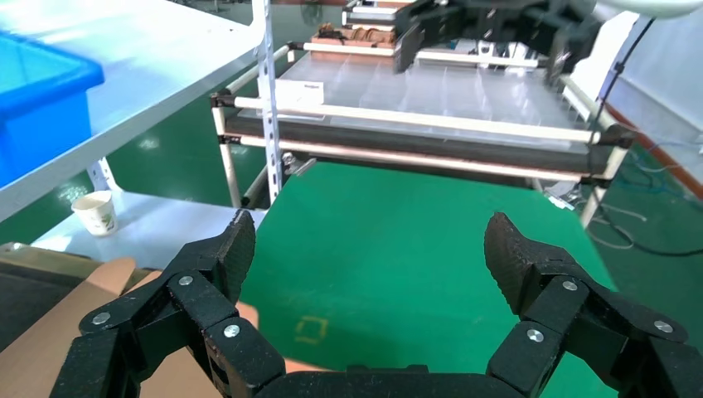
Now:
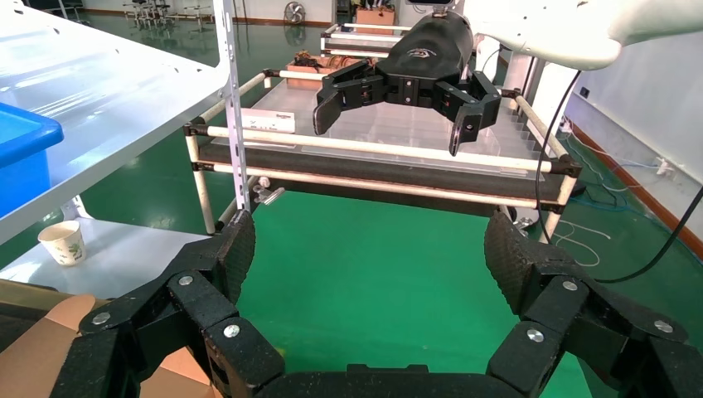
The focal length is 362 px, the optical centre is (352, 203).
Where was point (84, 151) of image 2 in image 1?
[121, 104]
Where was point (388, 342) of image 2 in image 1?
[434, 315]
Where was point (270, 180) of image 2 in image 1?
[296, 154]
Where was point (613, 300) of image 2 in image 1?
on the gripper
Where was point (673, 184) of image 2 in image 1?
out of view
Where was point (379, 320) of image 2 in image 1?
[423, 292]
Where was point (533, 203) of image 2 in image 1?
[576, 177]
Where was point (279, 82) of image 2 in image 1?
[303, 55]
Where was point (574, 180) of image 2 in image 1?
[624, 151]
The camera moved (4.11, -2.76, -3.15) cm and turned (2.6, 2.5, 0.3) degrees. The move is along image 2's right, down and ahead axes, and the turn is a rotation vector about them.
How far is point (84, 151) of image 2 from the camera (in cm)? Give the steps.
Same point in image 1: (121, 104)
Lens distortion: small
With the camera's turn undone = (121, 104) rotated by (-2.6, -2.5, -0.3) degrees = (100, 120)
Parallax in y = 120 - 151 = -31 px
Pixels from centre = 120 - 203 = -83 px
Depth = (focal length * move down - pixels from centre * move ahead) / parallax = (362 * (-2.76) - (-83) * (-3.15)) / (-31) = (-999.12 - 261.45) / (-31) = -1260.57 / (-31) = 40.7 cm
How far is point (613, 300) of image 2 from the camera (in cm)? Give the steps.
Same point in image 1: it moves with the camera, so can't triangulate
Depth by eye ~ 10.1 cm
